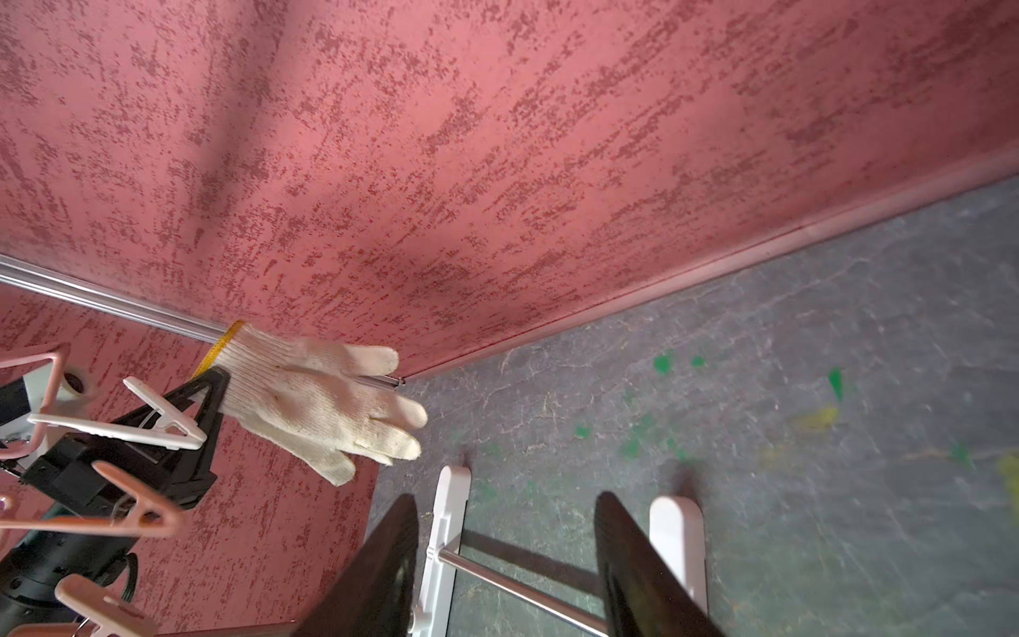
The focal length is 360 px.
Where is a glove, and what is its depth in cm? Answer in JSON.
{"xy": [295, 396], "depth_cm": 32.8}
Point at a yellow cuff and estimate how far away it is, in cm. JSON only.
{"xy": [228, 335], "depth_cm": 31.4}
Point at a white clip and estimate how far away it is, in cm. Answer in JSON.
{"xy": [171, 423], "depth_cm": 26.8}
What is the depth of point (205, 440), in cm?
28.4
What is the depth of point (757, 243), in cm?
39.5
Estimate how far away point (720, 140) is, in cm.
30.1
